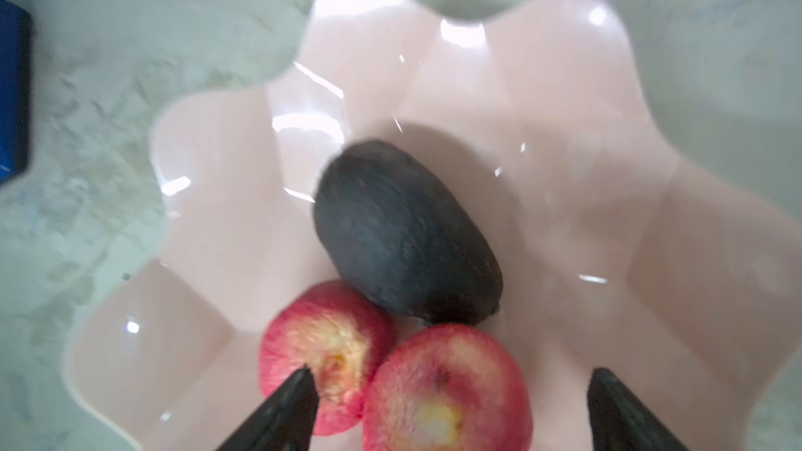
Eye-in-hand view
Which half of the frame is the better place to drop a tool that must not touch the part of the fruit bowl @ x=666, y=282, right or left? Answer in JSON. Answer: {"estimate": "left"}
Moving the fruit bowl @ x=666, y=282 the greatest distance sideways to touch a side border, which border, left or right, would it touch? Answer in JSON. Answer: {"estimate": "left"}
